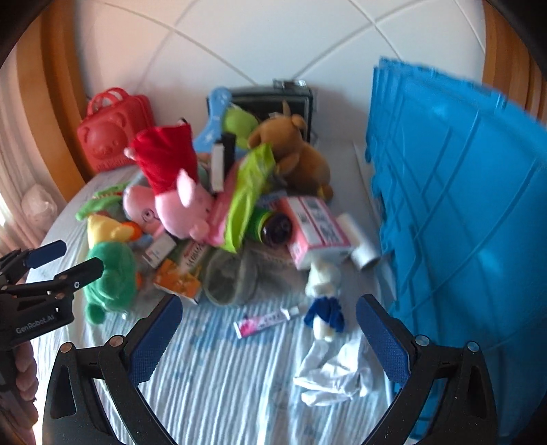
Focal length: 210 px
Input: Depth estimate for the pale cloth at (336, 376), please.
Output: I'd estimate 207mm.
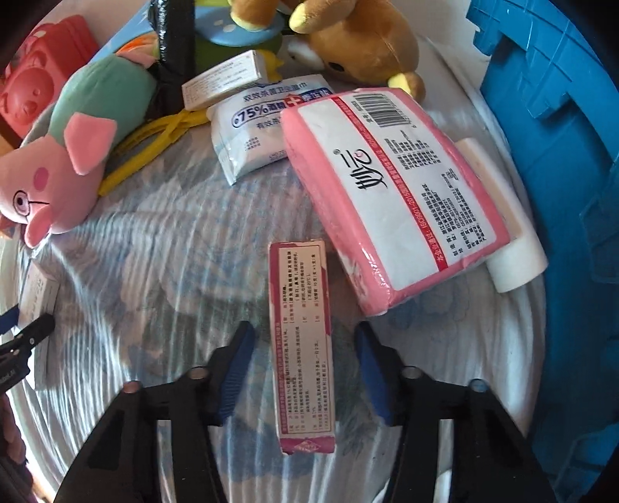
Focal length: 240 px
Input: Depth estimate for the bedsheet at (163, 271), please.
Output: I'd estimate 130mm.
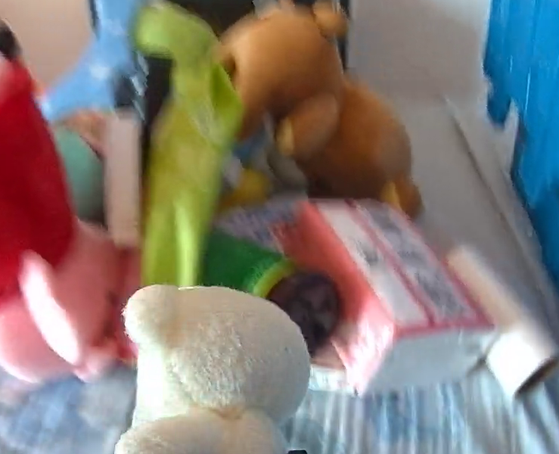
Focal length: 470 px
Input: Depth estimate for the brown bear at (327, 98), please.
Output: I'd estimate 324mm.
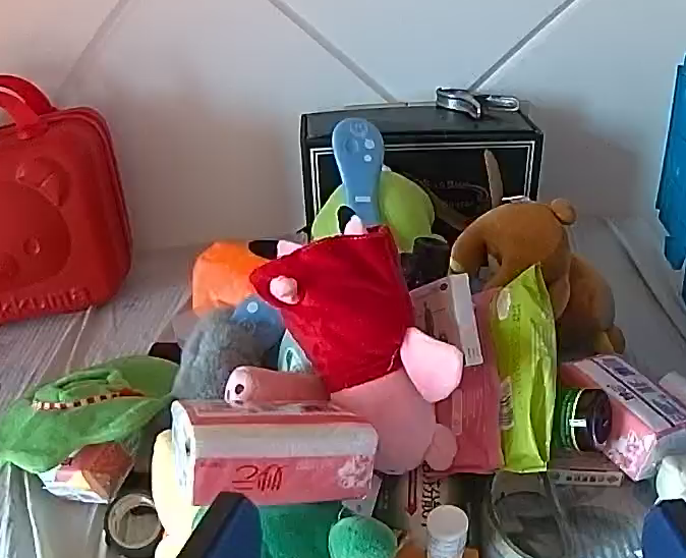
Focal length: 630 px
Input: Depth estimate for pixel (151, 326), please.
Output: I'd estimate 719mm.
